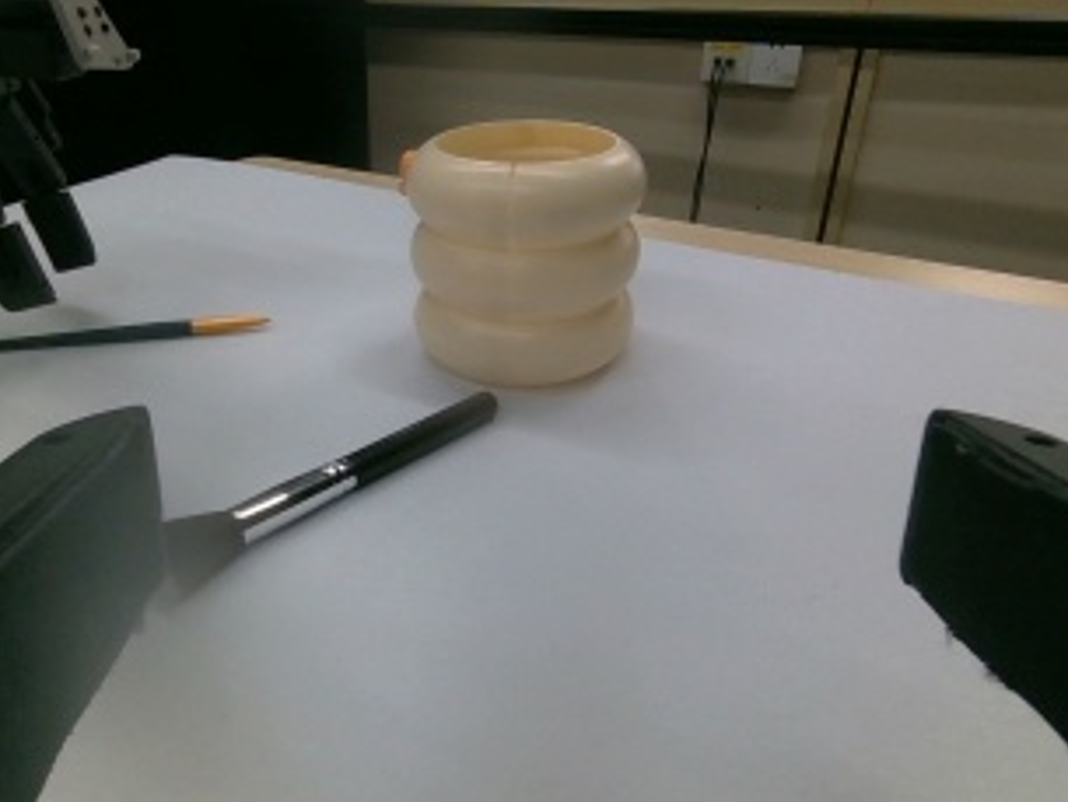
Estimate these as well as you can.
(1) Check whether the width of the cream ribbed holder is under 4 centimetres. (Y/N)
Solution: N
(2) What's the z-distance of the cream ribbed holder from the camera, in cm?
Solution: 28.9 centimetres
